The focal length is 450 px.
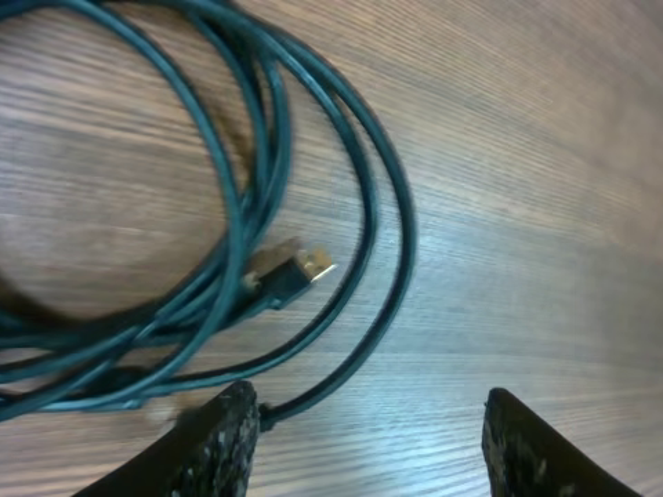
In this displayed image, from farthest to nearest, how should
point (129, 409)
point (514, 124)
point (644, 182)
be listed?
1. point (644, 182)
2. point (514, 124)
3. point (129, 409)

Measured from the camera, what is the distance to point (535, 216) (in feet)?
0.859

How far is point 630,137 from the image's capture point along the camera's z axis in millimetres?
287

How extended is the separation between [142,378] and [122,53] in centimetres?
11.5

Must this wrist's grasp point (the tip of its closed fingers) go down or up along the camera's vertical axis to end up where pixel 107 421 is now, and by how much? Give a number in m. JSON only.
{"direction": "down", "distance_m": 0.033}

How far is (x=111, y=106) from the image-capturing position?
0.518 feet

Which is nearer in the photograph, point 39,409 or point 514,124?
point 39,409

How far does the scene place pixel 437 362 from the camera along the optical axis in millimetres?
252

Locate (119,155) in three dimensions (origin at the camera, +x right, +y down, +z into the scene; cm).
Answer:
(-7.3, -3.2, 16.2)

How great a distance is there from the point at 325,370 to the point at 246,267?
0.220 ft

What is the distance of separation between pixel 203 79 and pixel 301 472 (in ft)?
0.613

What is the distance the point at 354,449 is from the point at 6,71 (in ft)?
0.710

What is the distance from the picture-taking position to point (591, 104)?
263mm

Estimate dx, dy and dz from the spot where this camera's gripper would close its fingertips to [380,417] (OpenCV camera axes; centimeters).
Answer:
(1.8, 5.8, 14.7)

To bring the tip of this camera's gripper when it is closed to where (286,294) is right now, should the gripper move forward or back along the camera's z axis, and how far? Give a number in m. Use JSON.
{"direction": "forward", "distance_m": 0.096}

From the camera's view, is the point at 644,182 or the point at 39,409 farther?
the point at 644,182

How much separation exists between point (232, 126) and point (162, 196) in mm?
37

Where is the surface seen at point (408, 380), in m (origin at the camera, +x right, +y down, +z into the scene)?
(0.043, 0.073, 0.245)

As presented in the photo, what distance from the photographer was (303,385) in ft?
0.707

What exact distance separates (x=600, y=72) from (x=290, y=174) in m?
0.211

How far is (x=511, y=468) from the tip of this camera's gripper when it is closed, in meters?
0.030

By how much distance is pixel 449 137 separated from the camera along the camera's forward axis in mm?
221

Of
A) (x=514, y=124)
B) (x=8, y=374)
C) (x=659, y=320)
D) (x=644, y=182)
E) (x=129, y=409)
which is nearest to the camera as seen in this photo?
(x=8, y=374)

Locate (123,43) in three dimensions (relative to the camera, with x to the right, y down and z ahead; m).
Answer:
(-0.069, -0.068, 0.156)

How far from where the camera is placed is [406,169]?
0.214 meters

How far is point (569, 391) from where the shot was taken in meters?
0.322
